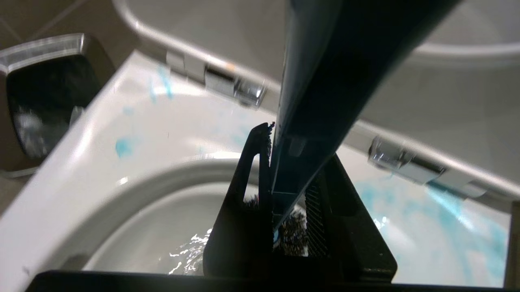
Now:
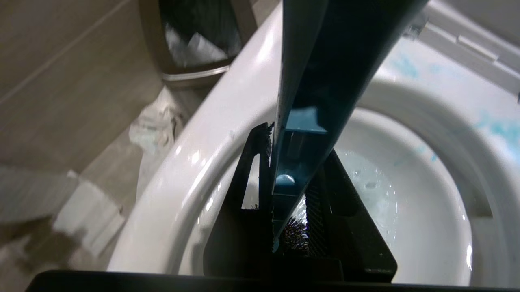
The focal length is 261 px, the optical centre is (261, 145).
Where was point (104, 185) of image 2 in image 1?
out of view
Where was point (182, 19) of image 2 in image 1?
[46, 95]
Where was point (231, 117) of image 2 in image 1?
[25, 245]
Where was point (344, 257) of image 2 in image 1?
on the gripper
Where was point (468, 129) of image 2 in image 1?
hidden
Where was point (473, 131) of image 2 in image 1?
hidden
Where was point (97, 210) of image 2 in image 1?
out of view
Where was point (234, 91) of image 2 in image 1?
[33, 208]
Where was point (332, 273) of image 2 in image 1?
on the gripper
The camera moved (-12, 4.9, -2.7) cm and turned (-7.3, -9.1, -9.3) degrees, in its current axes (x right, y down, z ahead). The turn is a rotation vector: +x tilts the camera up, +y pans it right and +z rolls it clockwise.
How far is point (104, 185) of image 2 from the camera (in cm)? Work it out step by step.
Same point in image 1: out of view, so can't triangulate
Depth by eye: about 63.4 cm
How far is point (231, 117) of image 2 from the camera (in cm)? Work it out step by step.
Same point in image 1: (25, 245)
Lens distortion: small
Corrected for the turn = (25, 245) rotated by (7.3, 9.1, 9.3) degrees = (88, 169)
Parallax in x = 88 - 231 = -143 px
Pixels from centre = 88 - 261 = -173 px
Depth = (focal length * move right - pixels from centre * move ahead) / parallax = (261 * (-12) - (-173) * (-2.7)) / (-143) = (-3132 - 467.1) / (-143) = -3599.1 / (-143) = 25.2 cm
